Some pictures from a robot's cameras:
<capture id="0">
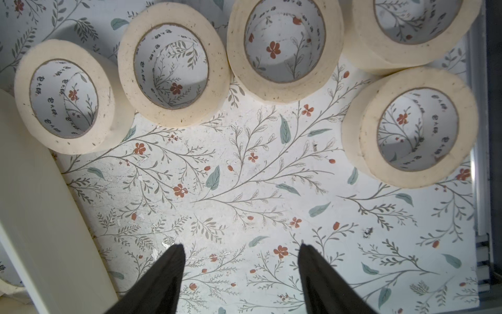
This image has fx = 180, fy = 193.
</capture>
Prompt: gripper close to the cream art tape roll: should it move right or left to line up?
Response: right

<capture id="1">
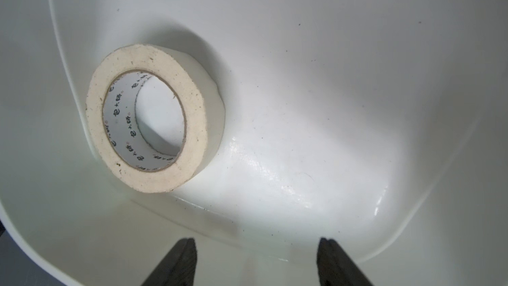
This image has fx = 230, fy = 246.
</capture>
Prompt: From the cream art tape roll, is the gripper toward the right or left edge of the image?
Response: right

